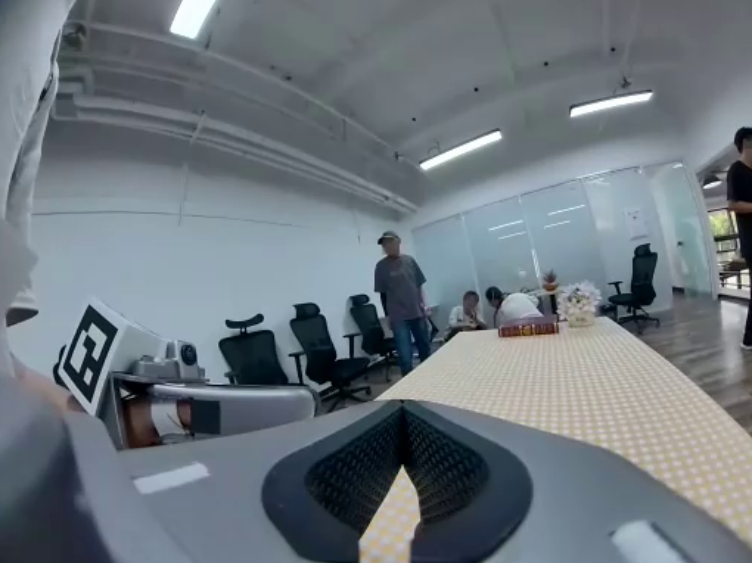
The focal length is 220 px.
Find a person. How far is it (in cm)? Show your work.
Pixel: (400, 292)
Endpoints: (383, 307), (421, 295)
Apparent span = √((421 - 383)² + (307 - 295)²) = 40 px
Actual span ≈ 40.1 cm
Distance from the camera = focal length · actual span / apparent span = 220 · 40.1 / 40 = 220.6 cm
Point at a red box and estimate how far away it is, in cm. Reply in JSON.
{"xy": [530, 329], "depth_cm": 91.2}
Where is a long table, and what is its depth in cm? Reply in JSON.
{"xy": [596, 376], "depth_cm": 43.3}
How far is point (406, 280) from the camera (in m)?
2.181
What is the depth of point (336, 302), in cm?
283.6
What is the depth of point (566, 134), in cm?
276.8
